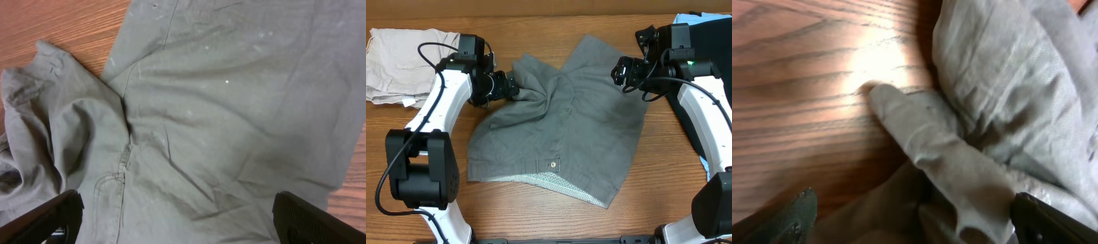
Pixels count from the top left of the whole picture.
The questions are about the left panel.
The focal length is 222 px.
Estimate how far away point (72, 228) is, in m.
0.087
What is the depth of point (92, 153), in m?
0.327
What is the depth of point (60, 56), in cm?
35.4
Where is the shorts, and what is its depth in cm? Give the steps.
Pixel: (234, 102)
Endpoints: (5, 122), (363, 122)
Size in pixels = 363 - 5 = 358 px
Real size ≈ 40.0 cm
Depth = focal length · real size / size in pixels = 222 · 40.0 / 358 = 24.8 cm
